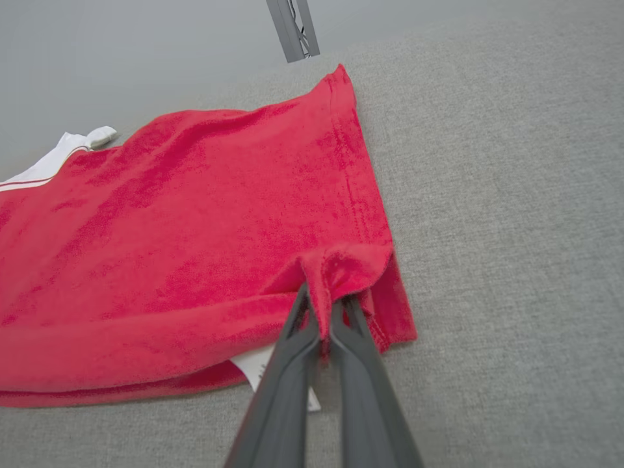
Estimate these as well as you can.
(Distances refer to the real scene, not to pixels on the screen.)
The segment joining point column 174, row 192 and point column 20, row 79 has a length of 74.8 cm.
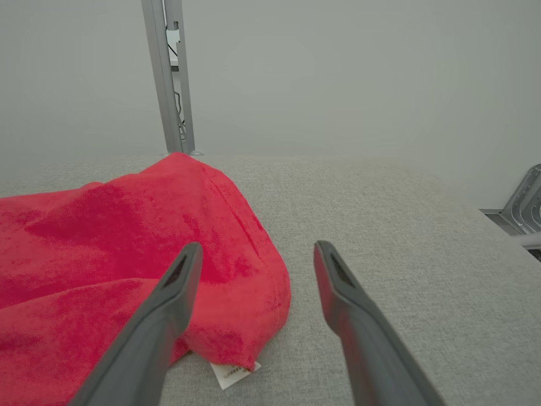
The segment joining point column 311, row 208 and point column 244, row 318 has a length of 16.8 cm.
